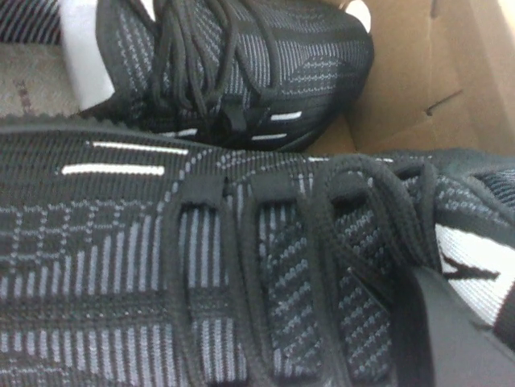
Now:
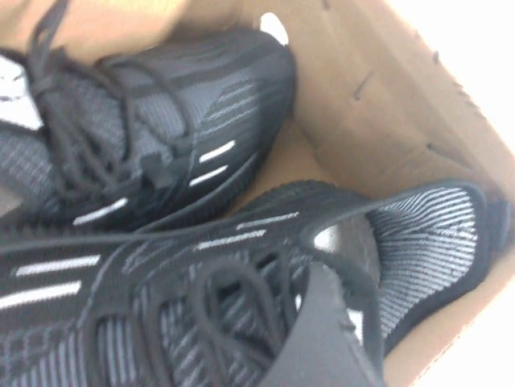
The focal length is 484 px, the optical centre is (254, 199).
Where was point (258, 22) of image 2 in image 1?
[345, 4]
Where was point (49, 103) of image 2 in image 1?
out of view
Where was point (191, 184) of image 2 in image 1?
[253, 139]
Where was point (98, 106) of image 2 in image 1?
[205, 24]
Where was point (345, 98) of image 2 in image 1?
[416, 109]
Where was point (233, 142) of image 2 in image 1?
[300, 113]
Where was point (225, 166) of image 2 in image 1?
[285, 134]
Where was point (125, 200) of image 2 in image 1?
[194, 131]
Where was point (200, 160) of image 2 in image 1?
[270, 119]
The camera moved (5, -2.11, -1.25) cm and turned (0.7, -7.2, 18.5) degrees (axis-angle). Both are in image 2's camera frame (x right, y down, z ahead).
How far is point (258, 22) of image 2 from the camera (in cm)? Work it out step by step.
In image 1: (345, 4)
Lens distortion: small
Corrected for the turn = (345, 4) rotated by (-0.7, 7.2, -18.5) degrees = (340, -23)
Parallax in x = 340 − 258 = 82 px
Pixels from centre = 340 − 254 = 86 px
Depth = (focal length × move right − pixels from centre × move ahead) / parallax = (484 × 5 − 86 × (-1.25)) / 82 = (2420 − (-107.5)) / 82 = 2527.5 / 82 = 30.8 cm
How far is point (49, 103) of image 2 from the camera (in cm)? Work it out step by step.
In image 1: out of view, so can't triangulate
Estimated depth ≈ 17.9 cm
